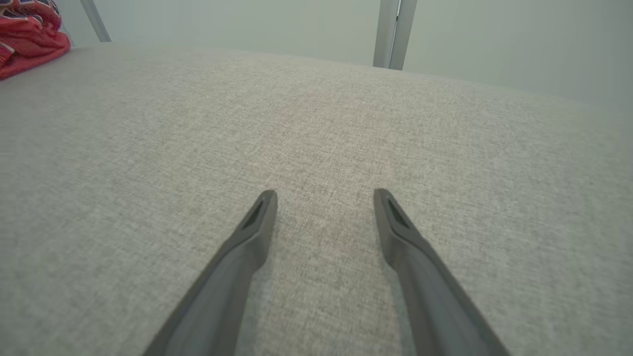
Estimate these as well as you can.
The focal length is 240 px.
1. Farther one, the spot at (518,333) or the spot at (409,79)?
The spot at (409,79).
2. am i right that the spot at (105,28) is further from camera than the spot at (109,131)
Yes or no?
Yes.
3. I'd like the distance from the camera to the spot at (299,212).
About 110 mm.
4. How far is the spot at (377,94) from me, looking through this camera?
About 200 mm.
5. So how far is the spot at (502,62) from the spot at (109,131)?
About 639 mm.
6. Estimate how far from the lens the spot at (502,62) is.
About 478 mm.
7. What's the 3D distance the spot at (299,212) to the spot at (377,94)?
About 135 mm.
